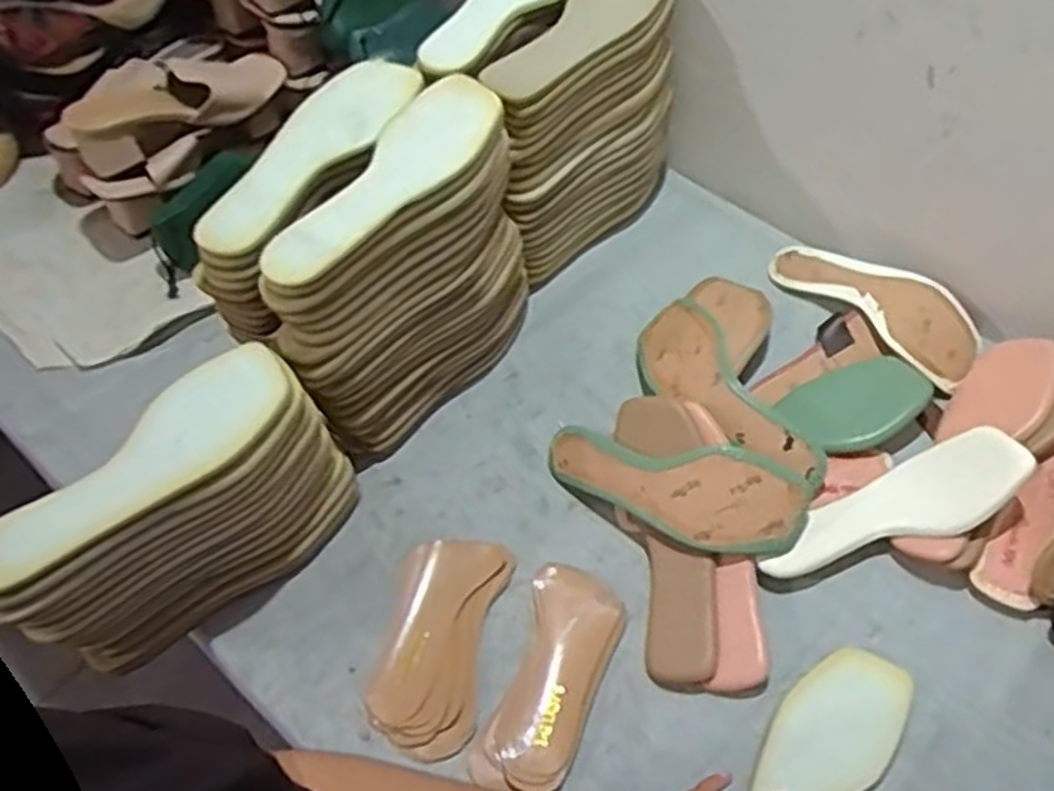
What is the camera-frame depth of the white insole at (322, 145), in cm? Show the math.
Opposite edges: (399, 63), (203, 259)
Actual size parallel to the image plane ≈ 22.5 cm
Size in the image = √((399 - 203)² + (259 - 63)²) = 277 px
Focal length ≈ 870 px
Distance = focal length × actual size / size in the image = 870 × 22.5 / 277 = 70.7 cm
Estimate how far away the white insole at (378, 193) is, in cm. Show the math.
Opposite edges: (261, 284), (481, 84)
Actual size parallel to the image plane ≈ 23.1 cm
Size in the image = √((481 - 261)² + (284 - 84)²) = 297 px
Distance = focal length × actual size / size in the image = 870 × 23.1 / 297 = 67.7 cm
